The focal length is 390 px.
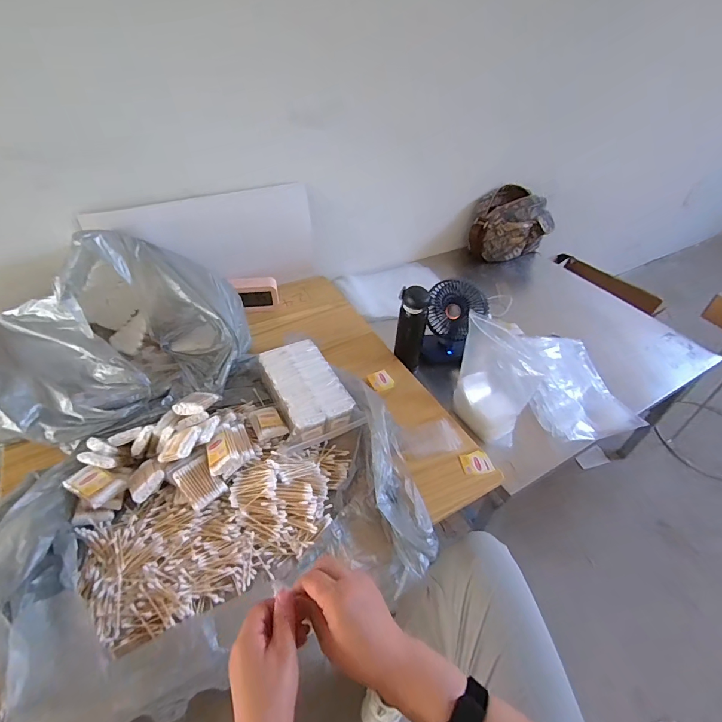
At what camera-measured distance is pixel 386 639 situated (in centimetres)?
37.2

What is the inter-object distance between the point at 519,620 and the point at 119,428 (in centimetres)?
72.8

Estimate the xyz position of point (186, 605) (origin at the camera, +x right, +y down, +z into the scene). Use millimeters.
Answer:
(-240, 336, 539)

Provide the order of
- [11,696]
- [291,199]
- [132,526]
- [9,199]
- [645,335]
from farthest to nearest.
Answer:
[645,335] → [291,199] → [9,199] → [132,526] → [11,696]

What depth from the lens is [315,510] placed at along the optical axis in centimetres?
63.0

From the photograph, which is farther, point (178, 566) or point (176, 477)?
point (176, 477)

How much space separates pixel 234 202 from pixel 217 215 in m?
0.05

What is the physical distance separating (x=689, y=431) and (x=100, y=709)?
1974 mm

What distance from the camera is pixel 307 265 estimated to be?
3.682 ft

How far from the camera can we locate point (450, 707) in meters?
0.34

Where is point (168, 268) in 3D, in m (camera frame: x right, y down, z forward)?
(-0.398, -0.192, 0.811)

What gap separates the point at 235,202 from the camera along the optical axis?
1.00 meters

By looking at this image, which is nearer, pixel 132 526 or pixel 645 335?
pixel 132 526

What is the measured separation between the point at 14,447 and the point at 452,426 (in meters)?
0.83

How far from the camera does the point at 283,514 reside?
0.62 meters

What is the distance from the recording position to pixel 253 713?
13.09 inches

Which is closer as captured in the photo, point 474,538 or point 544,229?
point 474,538

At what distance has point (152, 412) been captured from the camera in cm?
72.8

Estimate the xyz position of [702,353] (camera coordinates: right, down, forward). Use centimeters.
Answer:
(95.3, -2.1, 109.6)

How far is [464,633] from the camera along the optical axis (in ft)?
1.81

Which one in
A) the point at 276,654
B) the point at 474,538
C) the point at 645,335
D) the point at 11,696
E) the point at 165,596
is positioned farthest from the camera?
the point at 645,335

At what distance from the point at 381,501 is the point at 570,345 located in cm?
70.2

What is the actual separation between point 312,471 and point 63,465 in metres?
0.41
